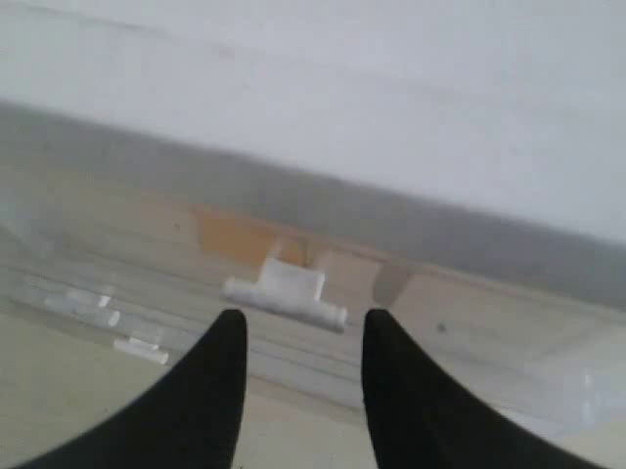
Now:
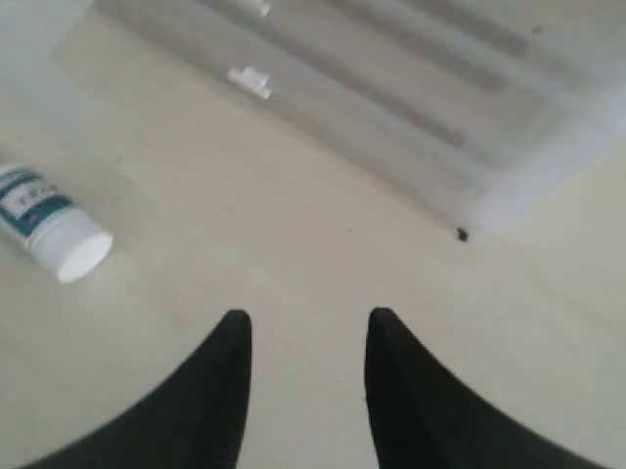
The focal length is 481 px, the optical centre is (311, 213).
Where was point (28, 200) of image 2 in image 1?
out of view
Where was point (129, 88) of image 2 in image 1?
out of view
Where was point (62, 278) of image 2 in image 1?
out of view
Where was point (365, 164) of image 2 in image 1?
hidden
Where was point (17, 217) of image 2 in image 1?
out of view
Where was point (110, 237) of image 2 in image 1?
out of view
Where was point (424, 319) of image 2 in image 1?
out of view
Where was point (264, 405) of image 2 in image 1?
out of view
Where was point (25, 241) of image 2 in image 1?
out of view
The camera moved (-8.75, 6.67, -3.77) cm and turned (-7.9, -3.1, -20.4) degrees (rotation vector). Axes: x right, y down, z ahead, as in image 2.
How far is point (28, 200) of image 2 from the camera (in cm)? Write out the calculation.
In image 1: out of view, so can't triangulate
Depth ≈ 26.1 cm
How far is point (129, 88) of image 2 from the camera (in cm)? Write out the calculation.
In image 1: out of view, so can't triangulate
Depth ≈ 33.6 cm
